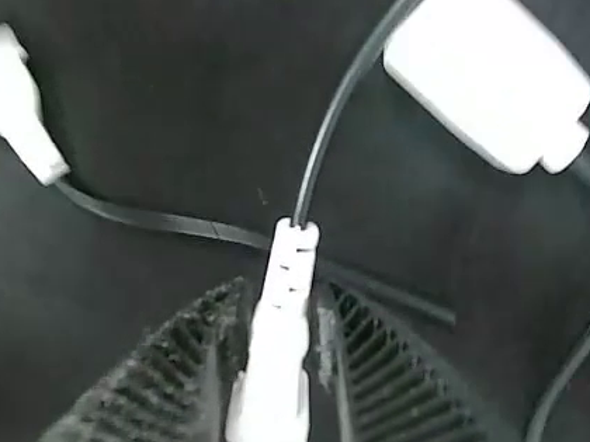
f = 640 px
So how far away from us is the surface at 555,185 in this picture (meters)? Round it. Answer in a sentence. In this image, the depth of the surface at 555,185 is roughly 0.18 meters.
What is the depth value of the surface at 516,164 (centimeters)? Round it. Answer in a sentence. The range from the camera to the surface at 516,164 is 16 centimeters.
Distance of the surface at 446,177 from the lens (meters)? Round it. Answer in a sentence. The depth of the surface at 446,177 is 0.18 meters.
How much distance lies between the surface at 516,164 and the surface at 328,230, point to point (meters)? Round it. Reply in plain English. Straight-line distance, the surface at 516,164 to the surface at 328,230: 0.06 meters.
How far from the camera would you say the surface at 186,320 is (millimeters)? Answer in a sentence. The range from the camera to the surface at 186,320 is 116 millimeters.
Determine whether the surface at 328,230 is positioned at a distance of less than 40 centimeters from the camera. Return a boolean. True
